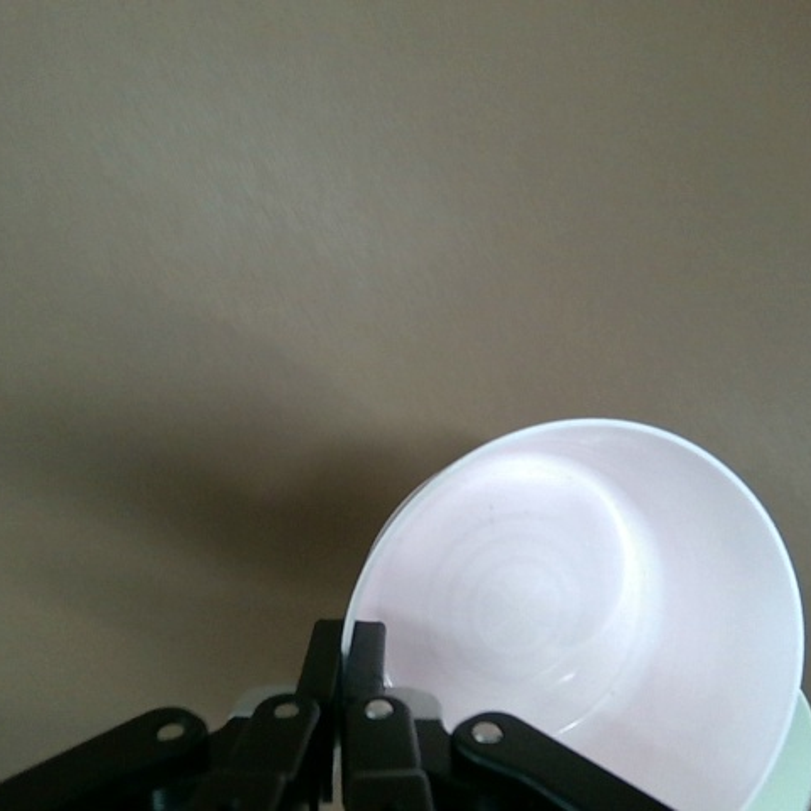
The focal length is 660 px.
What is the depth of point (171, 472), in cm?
24.4
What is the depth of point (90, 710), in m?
0.250
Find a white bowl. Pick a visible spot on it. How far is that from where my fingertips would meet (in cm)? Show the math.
Where the fingertips would meet: pixel (347, 660), depth ≈ 16.4 cm
White bowl: pixel (583, 582), depth ≈ 18.6 cm
Ahead = object depth − fingertip depth = 18.6 − 16.4 = 2.2 cm
Right of the fingertips ≈ 6.6 cm
Down from the fingertips ≈ -1.4 cm
Distance = √(ahead² + right² + down²) = √(2.2² + 6.6² + (-1.4)²) = 7.1 cm
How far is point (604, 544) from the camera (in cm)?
18.4
